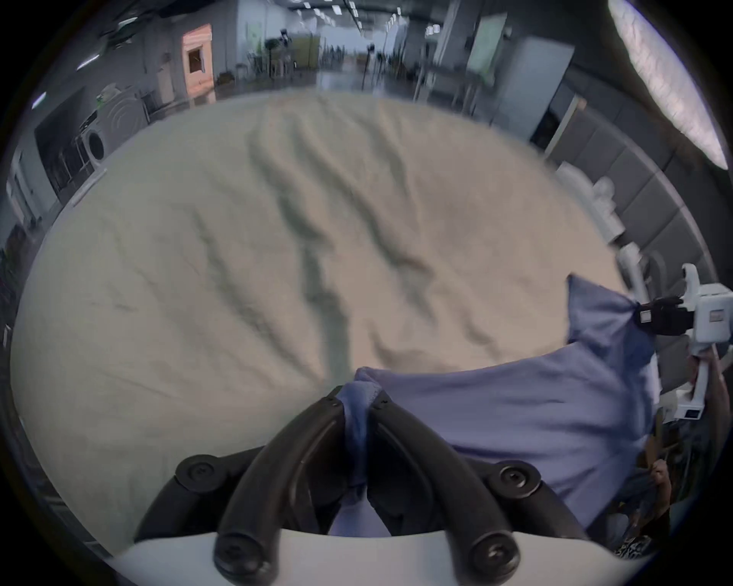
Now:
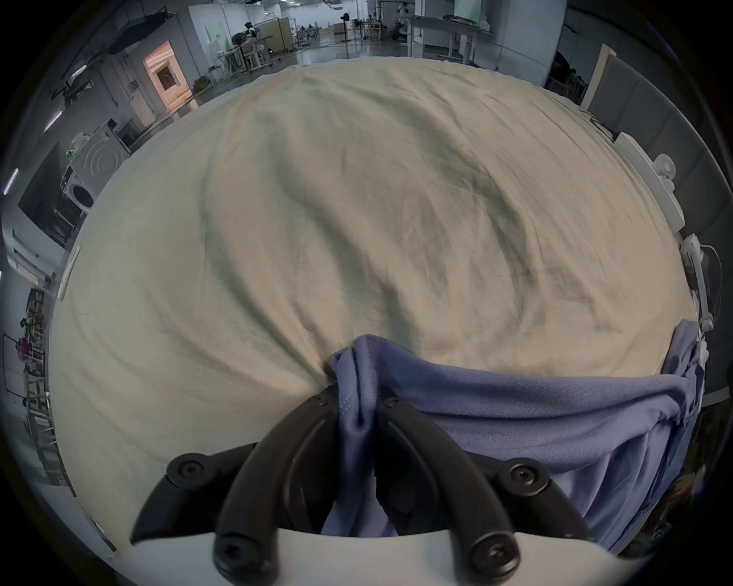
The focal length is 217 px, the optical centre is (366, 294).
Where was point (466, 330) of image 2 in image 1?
[370, 195]
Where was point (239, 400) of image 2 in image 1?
[258, 200]
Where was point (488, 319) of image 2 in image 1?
[382, 195]
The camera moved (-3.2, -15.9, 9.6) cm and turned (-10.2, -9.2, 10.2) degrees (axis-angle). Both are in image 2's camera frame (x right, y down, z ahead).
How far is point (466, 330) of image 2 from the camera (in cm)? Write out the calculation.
Match in image 1: (370, 195)
Lens distortion: too large to triangulate
Depth by eye ≈ 9.4 cm
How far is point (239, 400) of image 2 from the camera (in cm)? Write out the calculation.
Match in image 1: (258, 200)
Lens distortion: too large to triangulate
Depth by eye ≈ 8.6 cm
